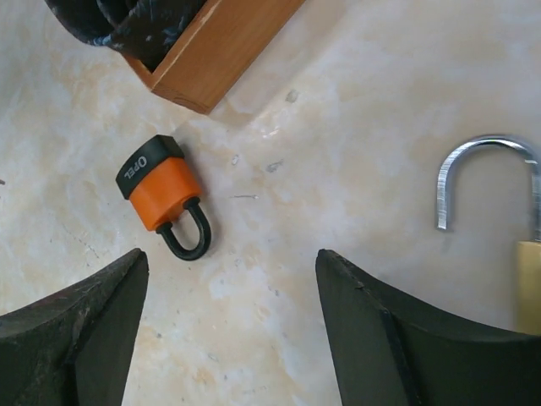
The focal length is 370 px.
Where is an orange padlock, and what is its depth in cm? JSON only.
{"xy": [155, 179], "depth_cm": 21.1}
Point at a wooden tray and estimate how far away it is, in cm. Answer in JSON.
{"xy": [230, 31], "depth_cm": 18.0}
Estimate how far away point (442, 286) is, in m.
0.159
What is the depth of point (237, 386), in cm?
20.5
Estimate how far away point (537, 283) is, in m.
0.131
